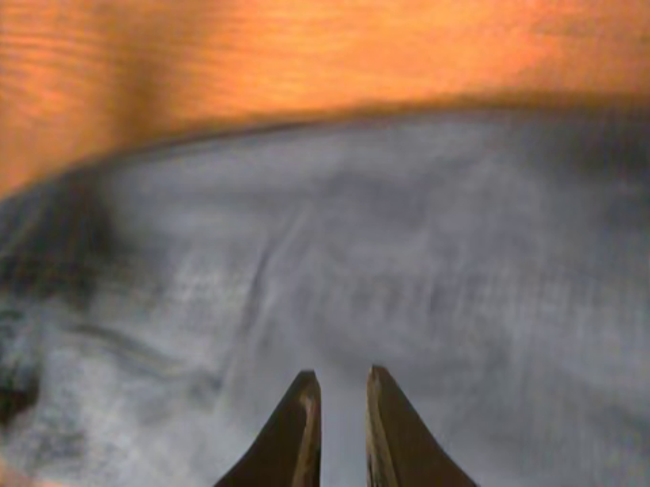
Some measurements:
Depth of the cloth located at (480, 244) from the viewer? around 18.8 cm
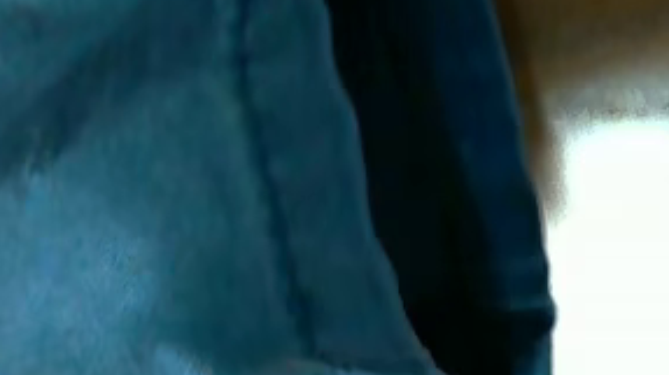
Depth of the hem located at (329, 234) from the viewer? around 12.1 cm
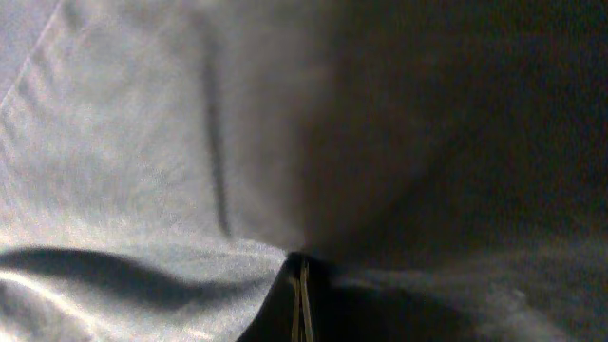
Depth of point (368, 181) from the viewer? around 8.5 cm
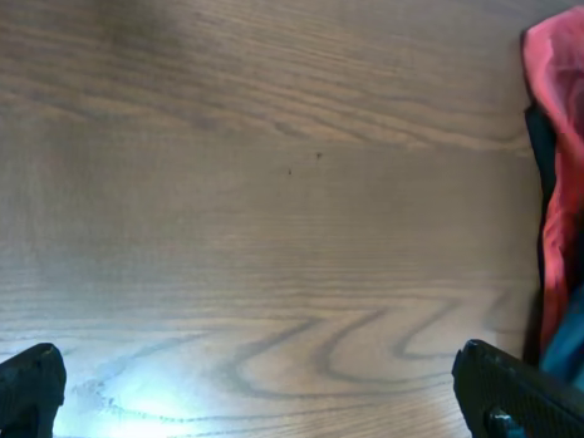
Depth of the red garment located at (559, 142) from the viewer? around 58.2 cm
